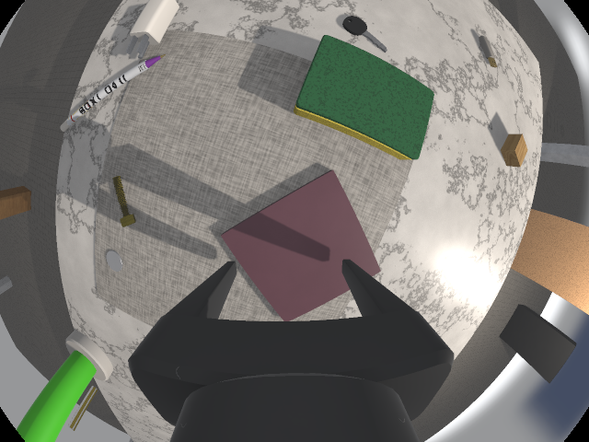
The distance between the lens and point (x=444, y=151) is 6 inches.
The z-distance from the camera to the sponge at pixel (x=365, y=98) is 5 inches.
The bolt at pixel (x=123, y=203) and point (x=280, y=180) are 5 inches apart.
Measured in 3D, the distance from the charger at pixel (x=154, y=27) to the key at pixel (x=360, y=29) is 7 inches.
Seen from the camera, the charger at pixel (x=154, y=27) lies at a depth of 4 inches.
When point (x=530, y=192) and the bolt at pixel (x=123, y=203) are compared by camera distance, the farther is point (x=530, y=192).
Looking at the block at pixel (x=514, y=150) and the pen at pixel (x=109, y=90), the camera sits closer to the pen.
